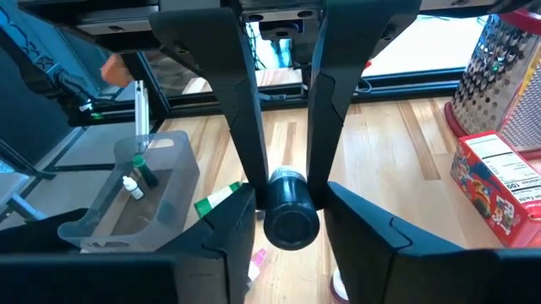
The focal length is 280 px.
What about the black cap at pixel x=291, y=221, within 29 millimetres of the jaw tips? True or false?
True

